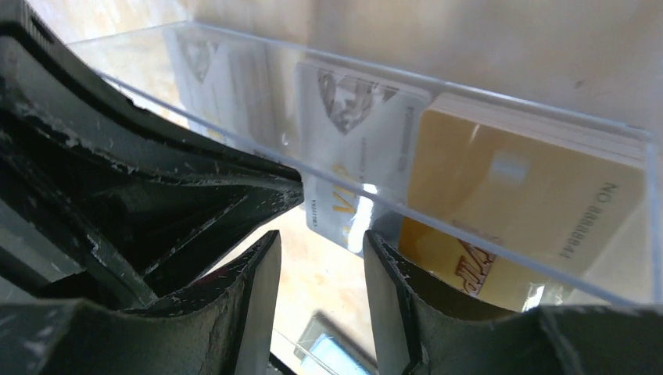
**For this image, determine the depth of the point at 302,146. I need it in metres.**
0.147 m.

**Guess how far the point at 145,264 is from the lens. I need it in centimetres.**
12.0 cm.

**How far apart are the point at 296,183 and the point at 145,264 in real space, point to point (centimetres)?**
6.9 cm.

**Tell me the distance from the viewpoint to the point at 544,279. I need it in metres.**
0.101 m.

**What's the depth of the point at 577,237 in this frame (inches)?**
3.5 in.

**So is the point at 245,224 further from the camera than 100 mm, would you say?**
Yes.

